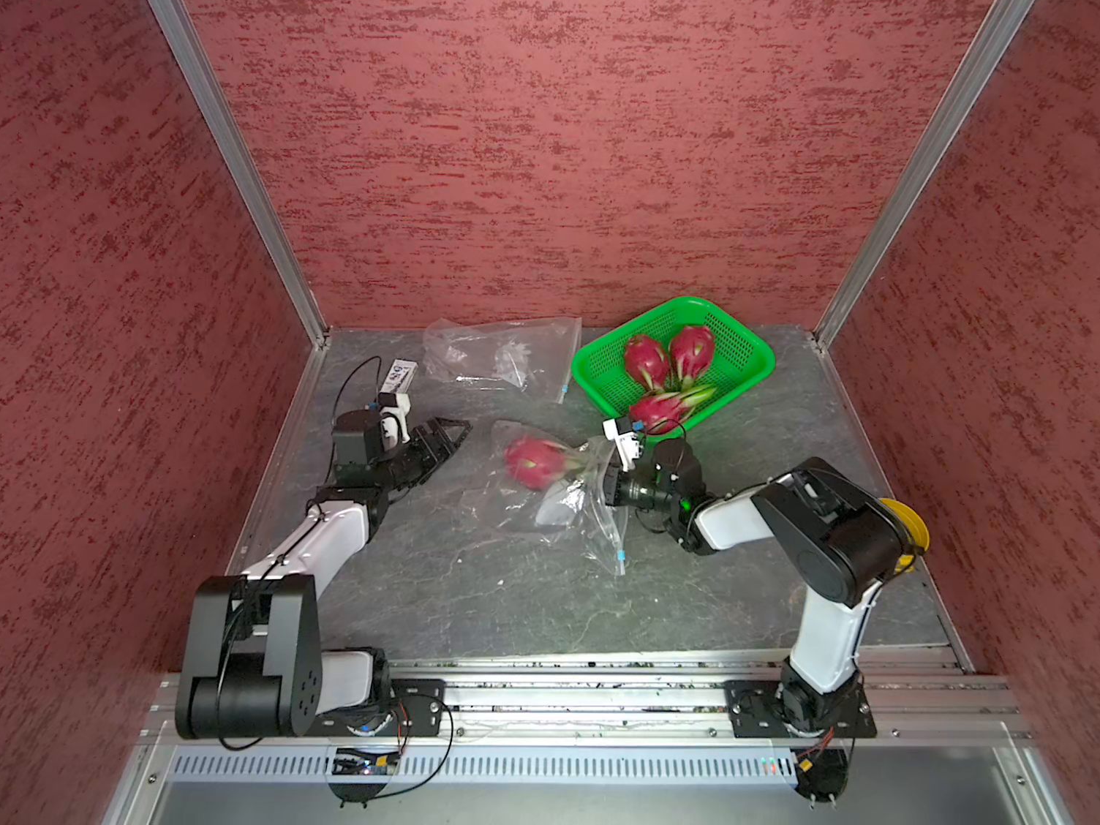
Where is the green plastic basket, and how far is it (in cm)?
(742, 358), 112.7 cm
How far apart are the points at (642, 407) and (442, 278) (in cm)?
51.6
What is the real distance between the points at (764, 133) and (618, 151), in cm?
24.9
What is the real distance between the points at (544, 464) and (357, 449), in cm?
32.7
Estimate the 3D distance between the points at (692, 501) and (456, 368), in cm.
58.2
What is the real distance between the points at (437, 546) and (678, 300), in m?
0.711
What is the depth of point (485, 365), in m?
1.151
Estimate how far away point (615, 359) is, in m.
1.139
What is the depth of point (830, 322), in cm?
122.5
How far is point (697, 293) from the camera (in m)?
1.174
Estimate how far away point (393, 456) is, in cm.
75.0
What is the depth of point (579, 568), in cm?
88.7
